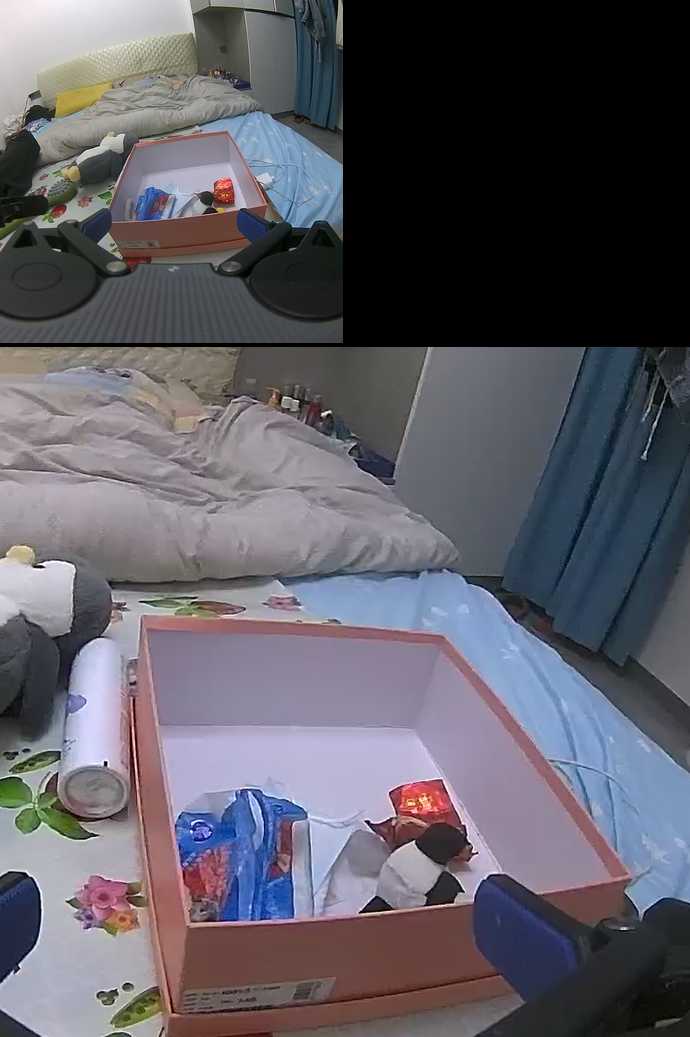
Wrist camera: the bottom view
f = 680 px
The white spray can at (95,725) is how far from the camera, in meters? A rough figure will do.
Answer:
0.53 m
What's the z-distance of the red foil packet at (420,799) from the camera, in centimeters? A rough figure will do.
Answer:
62 cm
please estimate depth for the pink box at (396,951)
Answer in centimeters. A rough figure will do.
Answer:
38 cm
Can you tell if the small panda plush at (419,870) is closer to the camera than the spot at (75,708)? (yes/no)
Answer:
yes
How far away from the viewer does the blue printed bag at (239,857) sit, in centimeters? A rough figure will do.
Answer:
42 cm
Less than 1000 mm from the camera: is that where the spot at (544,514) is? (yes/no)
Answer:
no
